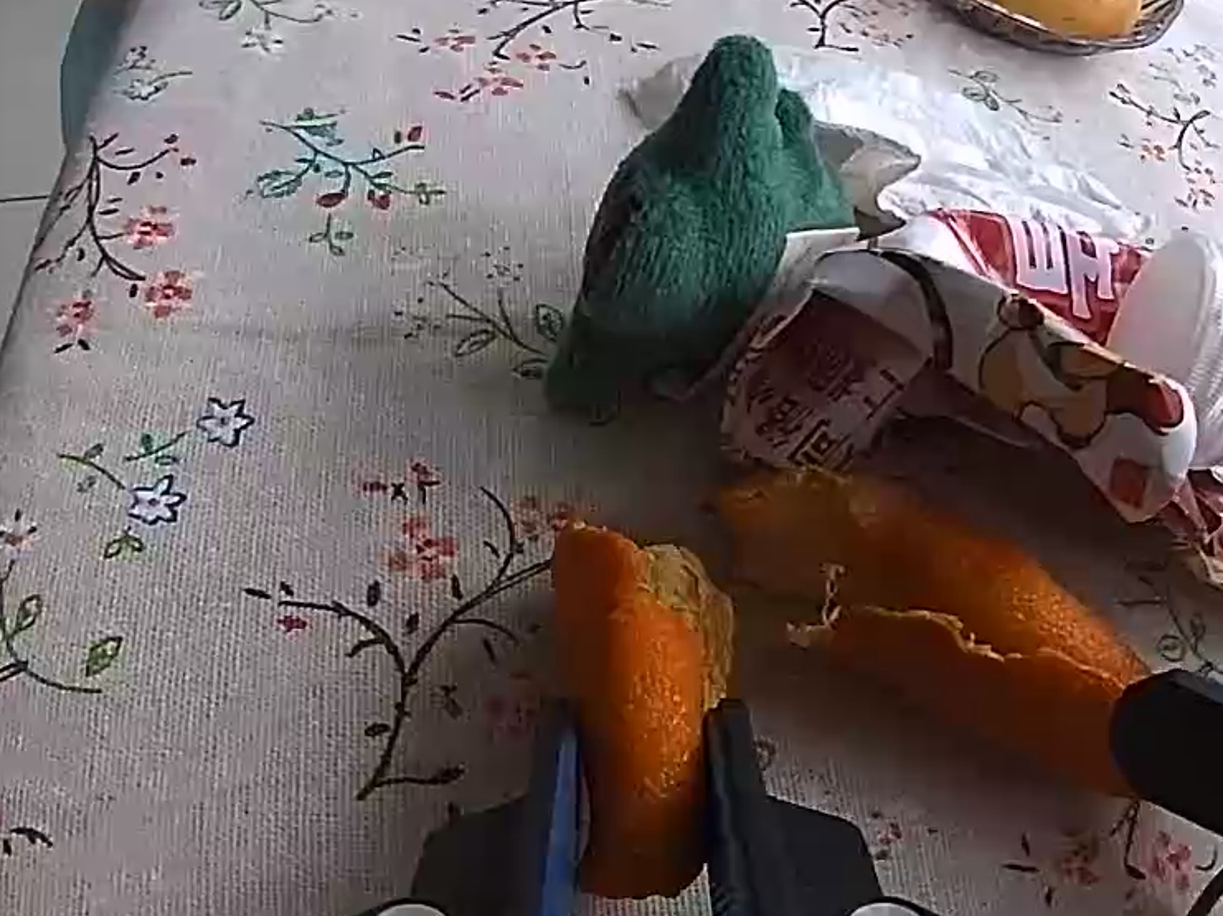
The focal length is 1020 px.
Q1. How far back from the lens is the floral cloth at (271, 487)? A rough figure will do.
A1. Approx. 0.15m.

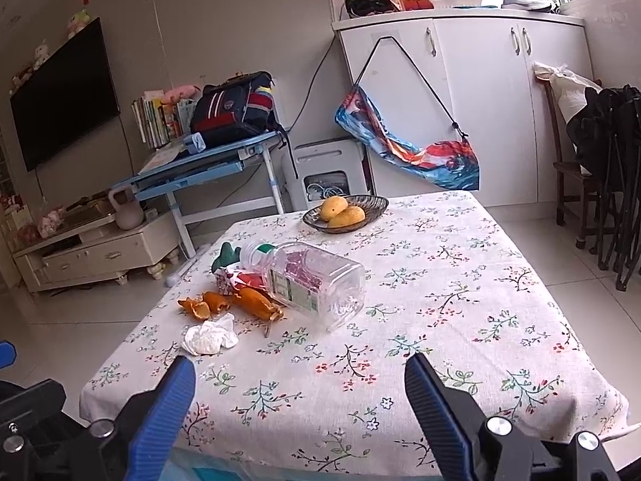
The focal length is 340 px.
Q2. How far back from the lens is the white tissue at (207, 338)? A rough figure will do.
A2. Approx. 0.33m.

